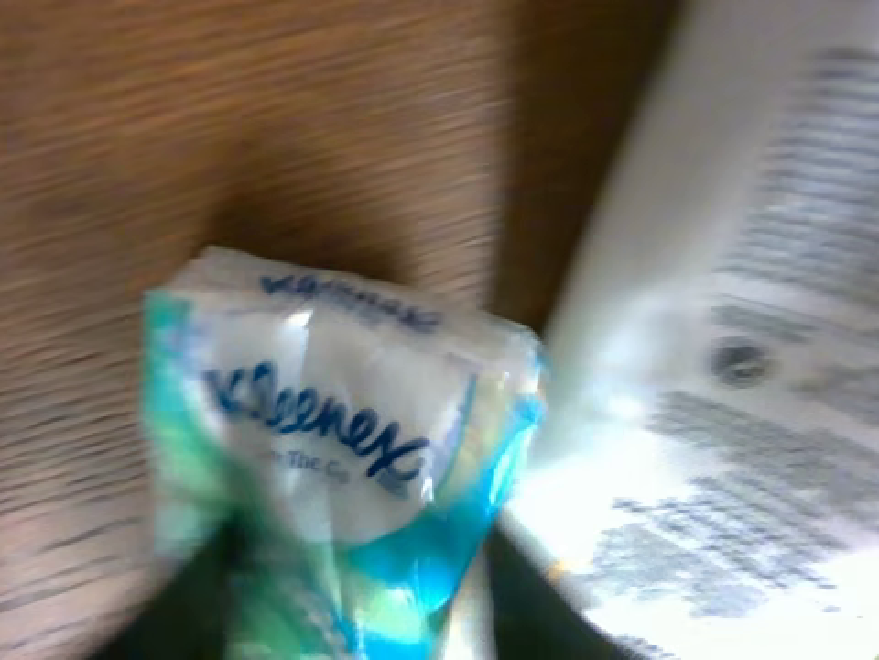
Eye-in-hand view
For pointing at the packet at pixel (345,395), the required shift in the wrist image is up.
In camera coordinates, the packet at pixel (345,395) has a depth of 2.9 in.
